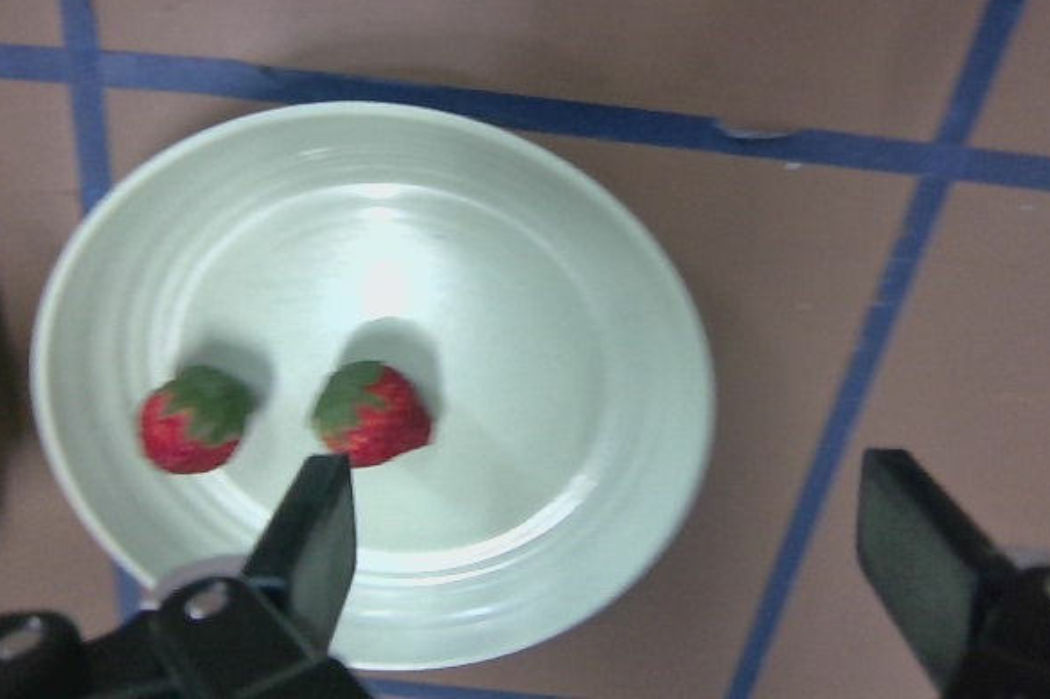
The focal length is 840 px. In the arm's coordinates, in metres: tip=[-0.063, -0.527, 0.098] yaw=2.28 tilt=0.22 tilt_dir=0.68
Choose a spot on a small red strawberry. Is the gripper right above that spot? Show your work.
Small red strawberry: at (371, 415)
Where the gripper would land: (591, 276)
Offset right in the image ~ -0.064 m
Offset up in the image ~ -0.037 m
Image right, in the arm's axes = (cos(yaw), sin(yaw)) = (cos(2.28), sin(2.28)) = (-0.651, 0.759)
Image up, in the arm's axes = (-sin(yaw), cos(yaw)) = (-0.759, -0.651)
Move = offset right * image right + offset up * image up = -0.064 * (-0.651, 0.759) + (-0.037) * (-0.759, -0.651) = (0.070, -0.024) m
Goal = tip + move = (-0.063, -0.527) + (0.070, -0.024) = (0.007, -0.551) m
Length of the move = sqrt(0.070**2 + (-0.024)**2) = 0.074 m
Lined up (within 0.02 m)? 0.074 >= 0.02, so no
